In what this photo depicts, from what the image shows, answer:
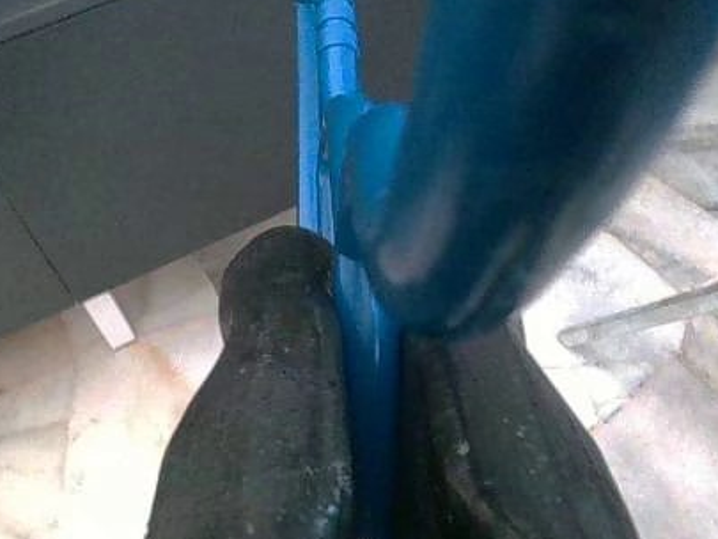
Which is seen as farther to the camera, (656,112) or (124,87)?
(124,87)

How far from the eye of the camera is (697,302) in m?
0.742

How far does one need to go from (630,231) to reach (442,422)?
1048 mm

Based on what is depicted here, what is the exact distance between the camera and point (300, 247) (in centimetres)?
8.3

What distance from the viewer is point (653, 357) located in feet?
2.992

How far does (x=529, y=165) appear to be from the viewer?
61 mm

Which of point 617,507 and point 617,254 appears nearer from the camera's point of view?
point 617,507

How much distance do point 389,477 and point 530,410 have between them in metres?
0.016

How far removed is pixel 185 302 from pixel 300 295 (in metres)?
1.001

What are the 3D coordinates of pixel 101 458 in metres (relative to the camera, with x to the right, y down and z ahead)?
(-0.327, 0.239, 0.900)

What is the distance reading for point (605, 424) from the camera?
865 mm

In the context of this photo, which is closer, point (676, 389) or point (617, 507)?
point (617, 507)

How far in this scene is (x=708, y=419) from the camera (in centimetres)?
85.6

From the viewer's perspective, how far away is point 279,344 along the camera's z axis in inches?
2.78

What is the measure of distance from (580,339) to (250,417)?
92.5 centimetres

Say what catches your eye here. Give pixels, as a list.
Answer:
- blue hanger [328,80]

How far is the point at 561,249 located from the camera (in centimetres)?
7.4

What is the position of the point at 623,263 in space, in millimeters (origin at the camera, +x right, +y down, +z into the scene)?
(358, -10, 1011)
